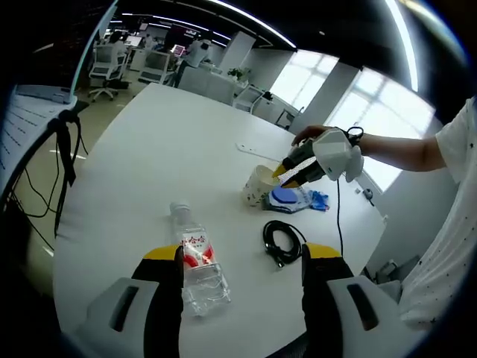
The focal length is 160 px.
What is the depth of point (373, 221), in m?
0.902
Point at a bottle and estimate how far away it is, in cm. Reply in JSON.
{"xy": [206, 291], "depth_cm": 15.5}
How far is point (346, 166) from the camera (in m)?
0.212
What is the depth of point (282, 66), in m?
3.855
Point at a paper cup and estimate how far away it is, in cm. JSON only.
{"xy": [261, 183], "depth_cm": 32.3}
